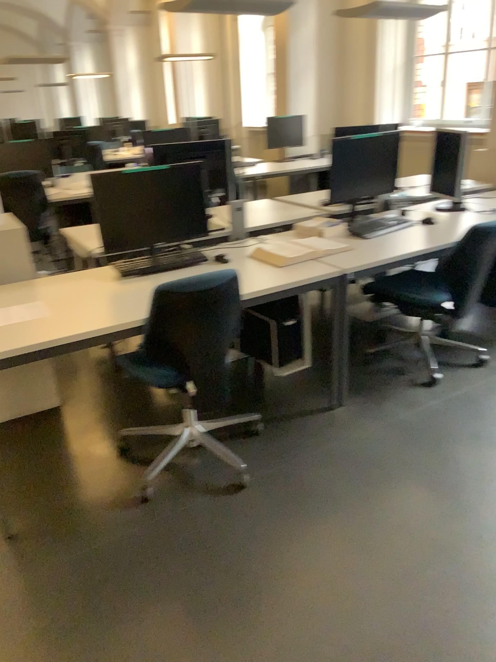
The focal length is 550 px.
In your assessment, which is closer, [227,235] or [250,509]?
[250,509]

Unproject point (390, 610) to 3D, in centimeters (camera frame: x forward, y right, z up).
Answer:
(168, 44, -87)

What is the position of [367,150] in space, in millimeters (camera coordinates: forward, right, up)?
(3098, 674, 975)

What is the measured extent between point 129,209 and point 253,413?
110 centimetres

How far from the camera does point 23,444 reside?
2.58m

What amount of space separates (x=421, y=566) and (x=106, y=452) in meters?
1.42

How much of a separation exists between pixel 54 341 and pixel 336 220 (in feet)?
7.26

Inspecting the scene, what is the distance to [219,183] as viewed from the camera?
3.55 m

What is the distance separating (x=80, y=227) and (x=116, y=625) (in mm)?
1843

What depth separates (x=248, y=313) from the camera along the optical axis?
2.84 metres

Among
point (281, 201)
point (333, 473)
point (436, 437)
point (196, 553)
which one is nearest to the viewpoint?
point (196, 553)

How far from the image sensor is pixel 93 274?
2.61 metres

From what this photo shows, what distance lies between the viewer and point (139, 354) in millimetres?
2141

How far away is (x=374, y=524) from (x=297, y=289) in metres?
0.97

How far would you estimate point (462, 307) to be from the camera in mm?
3299

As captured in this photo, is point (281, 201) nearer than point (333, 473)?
No

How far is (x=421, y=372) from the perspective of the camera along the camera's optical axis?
3.00 m

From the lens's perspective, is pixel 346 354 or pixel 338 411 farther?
pixel 346 354

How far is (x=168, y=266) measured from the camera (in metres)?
2.71

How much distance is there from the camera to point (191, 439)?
240cm

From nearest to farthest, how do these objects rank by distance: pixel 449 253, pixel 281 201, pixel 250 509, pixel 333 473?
1. pixel 250 509
2. pixel 333 473
3. pixel 449 253
4. pixel 281 201

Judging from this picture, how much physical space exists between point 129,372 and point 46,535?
0.67 m

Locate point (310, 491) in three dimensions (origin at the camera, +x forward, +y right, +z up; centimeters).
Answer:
(219, 25, -67)
